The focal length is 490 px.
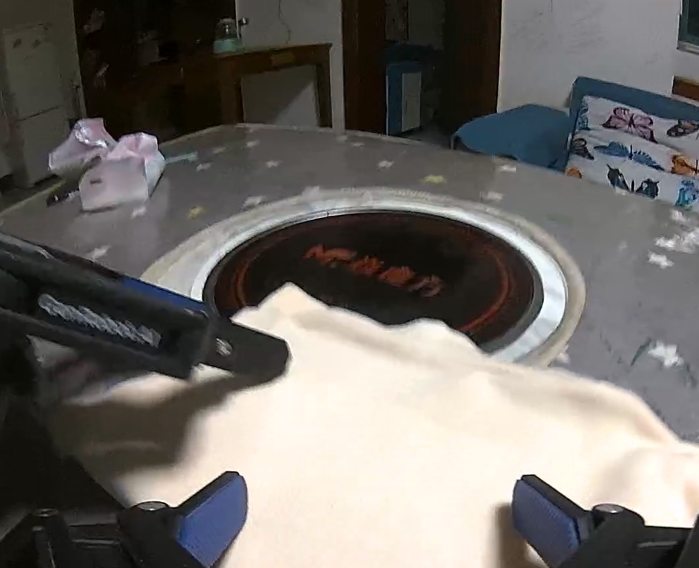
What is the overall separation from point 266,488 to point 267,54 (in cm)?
241.2

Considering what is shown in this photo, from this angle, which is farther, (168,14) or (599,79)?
(168,14)

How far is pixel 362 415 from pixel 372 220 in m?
0.264

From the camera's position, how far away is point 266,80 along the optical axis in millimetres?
2782

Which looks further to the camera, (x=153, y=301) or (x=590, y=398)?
(x=590, y=398)

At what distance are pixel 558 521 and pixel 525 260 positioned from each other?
28.4cm

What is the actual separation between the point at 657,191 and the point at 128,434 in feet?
5.683

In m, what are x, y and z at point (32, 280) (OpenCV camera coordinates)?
(-0.082, -0.004, 0.108)

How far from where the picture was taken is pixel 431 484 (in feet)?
0.539

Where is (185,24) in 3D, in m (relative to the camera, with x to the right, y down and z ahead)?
(-1.209, -1.952, 3.114)

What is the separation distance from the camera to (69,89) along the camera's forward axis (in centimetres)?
375.6

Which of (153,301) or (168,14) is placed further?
(168,14)

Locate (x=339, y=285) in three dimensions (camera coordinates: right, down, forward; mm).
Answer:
(-7, 1, 336)

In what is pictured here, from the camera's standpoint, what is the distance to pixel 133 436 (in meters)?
0.190

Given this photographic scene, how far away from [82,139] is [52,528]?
64.1cm

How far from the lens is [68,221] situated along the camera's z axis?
509 mm

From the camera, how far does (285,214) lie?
1.493ft

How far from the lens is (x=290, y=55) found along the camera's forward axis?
2.325 meters

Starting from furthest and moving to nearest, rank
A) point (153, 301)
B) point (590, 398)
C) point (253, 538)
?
1. point (590, 398)
2. point (253, 538)
3. point (153, 301)

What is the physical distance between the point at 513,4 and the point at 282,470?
228.4cm

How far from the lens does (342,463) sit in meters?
0.174

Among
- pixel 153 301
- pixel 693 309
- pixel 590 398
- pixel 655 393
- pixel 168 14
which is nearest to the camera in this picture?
pixel 153 301

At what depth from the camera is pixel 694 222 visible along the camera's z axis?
44.2cm
